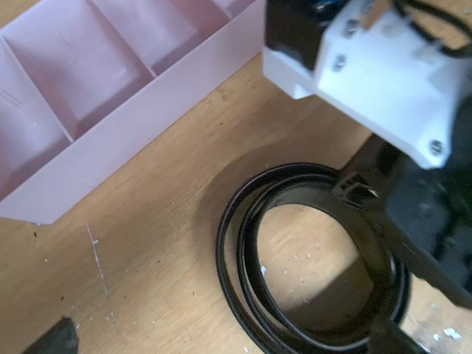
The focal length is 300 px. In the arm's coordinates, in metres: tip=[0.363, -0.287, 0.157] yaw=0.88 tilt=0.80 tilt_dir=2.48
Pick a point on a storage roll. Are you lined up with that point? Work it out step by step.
Storage roll: at (250, 284)
Where the gripper would land if lowered straight down: (217, 291)
Offset right in the picture ≈ 0.025 m
Offset up in the picture ≈ 0.005 m
Picture right, in the arm's axes = (cos(yaw), sin(yaw)) = (cos(0.88), sin(0.88)) = (0.637, 0.771)
Picture up, in the arm's axes = (-sin(yaw), cos(yaw)) = (-0.771, 0.637)
Move = offset right · picture right + offset up · picture up = 0.025 · (0.637, 0.771) + 0.005 · (-0.771, 0.637) = (0.012, 0.022) m
Goal = tip + move = (0.363, -0.287) + (0.012, 0.022) = (0.375, -0.265) m
Length of the move = √(0.012² + 0.022²) = 0.025 m
Lined up (within 0.02 m)? 0.025 ≥ 0.02, so no
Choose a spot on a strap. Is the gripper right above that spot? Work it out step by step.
Strap: at (266, 325)
Where the gripper would land if lowered straight down: (217, 291)
Offset right in the picture ≈ 0.034 m
Offset up in the picture ≈ -0.020 m
Picture right, in the arm's axes = (cos(yaw), sin(yaw)) = (cos(0.88), sin(0.88)) = (0.637, 0.771)
Picture up, in the arm's axes = (-sin(yaw), cos(yaw)) = (-0.771, 0.637)
Move = offset right · picture right + offset up · picture up = 0.034 · (0.637, 0.771) + (-0.020) · (-0.771, 0.637) = (0.037, 0.013) m
Goal = tip + move = (0.363, -0.287) + (0.037, 0.013) = (0.400, -0.274) m
Length of the move = √(0.037² + 0.013²) = 0.039 m
Lined up (within 0.02 m)? 0.039 ≥ 0.02, so no
